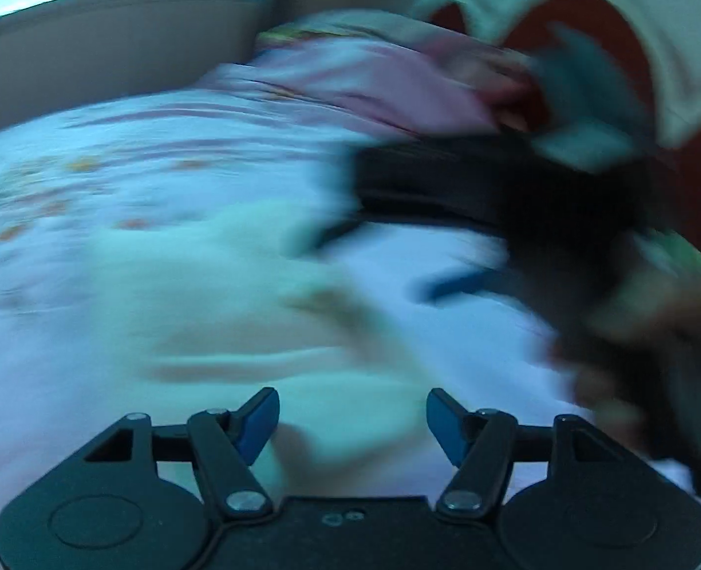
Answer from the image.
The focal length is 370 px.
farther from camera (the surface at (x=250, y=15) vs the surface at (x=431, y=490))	surface at (x=250, y=15)
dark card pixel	no dark card in this image
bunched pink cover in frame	1
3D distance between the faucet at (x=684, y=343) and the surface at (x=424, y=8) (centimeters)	not in frame
